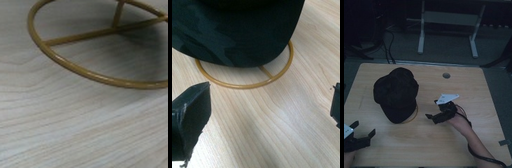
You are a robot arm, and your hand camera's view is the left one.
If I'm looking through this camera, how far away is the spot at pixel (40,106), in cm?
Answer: Approximately 18.7 centimeters.
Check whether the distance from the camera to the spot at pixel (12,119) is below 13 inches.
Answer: Yes.
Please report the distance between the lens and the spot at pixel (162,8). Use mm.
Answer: 347 millimeters from the camera.
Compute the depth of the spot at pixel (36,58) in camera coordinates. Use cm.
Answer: It's 22.4 centimeters away.
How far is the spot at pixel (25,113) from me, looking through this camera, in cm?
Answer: 18.0 centimeters from the camera.
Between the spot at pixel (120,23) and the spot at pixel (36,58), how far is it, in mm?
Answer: 111 millimeters
